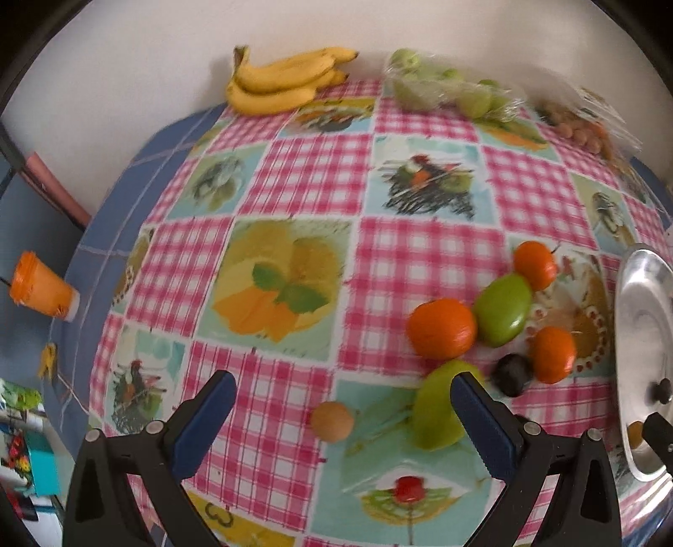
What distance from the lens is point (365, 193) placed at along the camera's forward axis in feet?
0.704

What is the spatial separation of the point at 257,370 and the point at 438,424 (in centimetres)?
12.3

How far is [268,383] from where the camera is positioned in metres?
0.165

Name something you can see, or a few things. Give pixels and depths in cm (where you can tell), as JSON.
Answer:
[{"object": "orange cup", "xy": [40, 290]}, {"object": "small tan fruit", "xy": [332, 420], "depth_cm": 13.2}, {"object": "green fruit", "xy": [437, 410], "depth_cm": 11.6}]

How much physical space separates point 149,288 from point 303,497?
0.243 m

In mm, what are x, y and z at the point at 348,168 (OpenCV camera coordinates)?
(7, -124, 230)

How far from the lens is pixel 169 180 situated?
0.970 ft

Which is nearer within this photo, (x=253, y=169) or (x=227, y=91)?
(x=253, y=169)

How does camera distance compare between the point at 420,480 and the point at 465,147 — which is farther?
the point at 465,147

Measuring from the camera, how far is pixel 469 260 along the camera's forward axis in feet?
0.577

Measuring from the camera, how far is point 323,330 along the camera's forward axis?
17.4 centimetres

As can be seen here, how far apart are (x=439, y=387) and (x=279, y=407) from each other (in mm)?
102

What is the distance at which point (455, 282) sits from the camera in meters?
0.172

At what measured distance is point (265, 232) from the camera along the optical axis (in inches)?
8.46

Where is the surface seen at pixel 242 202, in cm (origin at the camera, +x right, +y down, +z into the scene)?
(-10.0, -9.6, 23.7)

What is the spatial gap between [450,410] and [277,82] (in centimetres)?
42.2

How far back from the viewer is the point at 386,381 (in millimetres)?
155

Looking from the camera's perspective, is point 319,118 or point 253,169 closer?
point 253,169
